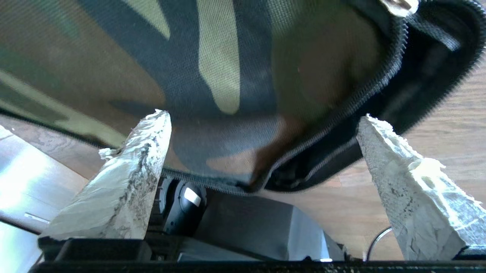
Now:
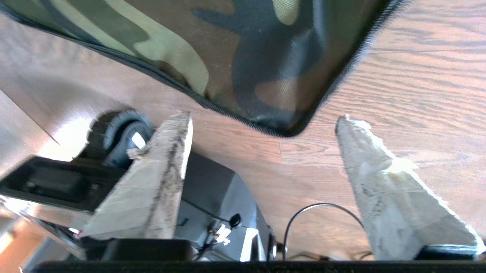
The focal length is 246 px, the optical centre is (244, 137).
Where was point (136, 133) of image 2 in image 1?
[187, 189]
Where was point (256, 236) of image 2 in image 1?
hidden
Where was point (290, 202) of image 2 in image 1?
[360, 220]
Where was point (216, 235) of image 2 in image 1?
out of view
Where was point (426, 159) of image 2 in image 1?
out of view
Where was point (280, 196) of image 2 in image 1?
[347, 217]
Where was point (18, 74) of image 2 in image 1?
[76, 153]
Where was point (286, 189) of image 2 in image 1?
[353, 209]
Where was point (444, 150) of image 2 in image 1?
out of view
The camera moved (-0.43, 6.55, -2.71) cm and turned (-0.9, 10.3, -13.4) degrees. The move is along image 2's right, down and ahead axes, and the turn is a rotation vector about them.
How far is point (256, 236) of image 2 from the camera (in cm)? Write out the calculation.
In image 1: hidden, so can't triangulate
Depth by eye ≈ 60.5 cm
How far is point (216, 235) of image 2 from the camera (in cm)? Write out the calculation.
In image 1: out of view, so can't triangulate
Depth by eye ≈ 42.0 cm
